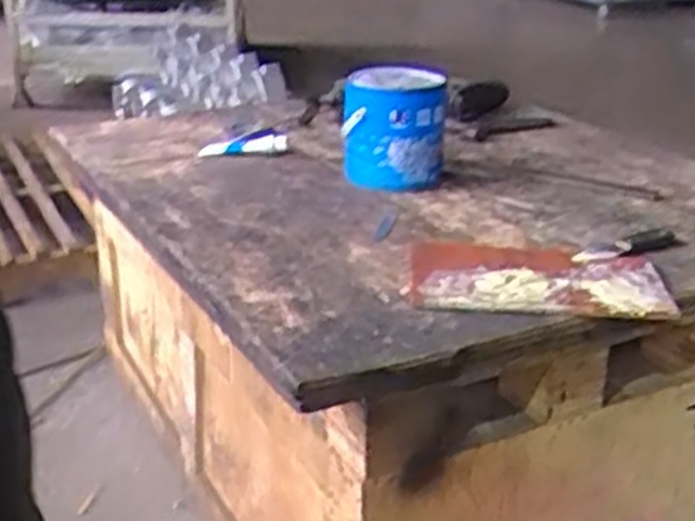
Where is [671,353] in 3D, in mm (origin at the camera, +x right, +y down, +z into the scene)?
(425, 122, 1255)

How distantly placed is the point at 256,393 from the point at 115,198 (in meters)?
0.381

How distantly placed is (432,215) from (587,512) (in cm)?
46.9

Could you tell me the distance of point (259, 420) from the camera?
1289 mm

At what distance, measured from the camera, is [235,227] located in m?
1.336

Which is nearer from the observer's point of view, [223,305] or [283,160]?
[223,305]

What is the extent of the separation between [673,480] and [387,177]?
61.0cm

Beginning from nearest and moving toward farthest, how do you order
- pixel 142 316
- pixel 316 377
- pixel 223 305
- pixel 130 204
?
pixel 316 377 → pixel 223 305 → pixel 130 204 → pixel 142 316

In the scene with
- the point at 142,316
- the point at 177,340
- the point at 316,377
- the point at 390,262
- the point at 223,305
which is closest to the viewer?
the point at 316,377

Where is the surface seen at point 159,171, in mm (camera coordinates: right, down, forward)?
(-312, -147, 1578)

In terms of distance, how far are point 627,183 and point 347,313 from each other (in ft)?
2.552

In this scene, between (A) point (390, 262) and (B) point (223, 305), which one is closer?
(B) point (223, 305)

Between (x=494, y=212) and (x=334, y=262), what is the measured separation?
337 millimetres

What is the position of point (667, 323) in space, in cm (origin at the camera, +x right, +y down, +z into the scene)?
(37.4, 7.4, 111.9)

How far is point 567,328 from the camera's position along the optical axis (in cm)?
113.1

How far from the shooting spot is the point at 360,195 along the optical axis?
1.486 meters

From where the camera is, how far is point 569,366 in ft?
3.739

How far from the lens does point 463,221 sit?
1.398m

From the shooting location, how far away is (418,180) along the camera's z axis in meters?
1.534

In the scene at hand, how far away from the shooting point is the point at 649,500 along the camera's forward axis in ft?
4.330

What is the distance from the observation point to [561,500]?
1.215 m

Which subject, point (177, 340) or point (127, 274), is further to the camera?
point (127, 274)

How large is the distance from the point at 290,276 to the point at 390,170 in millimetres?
399
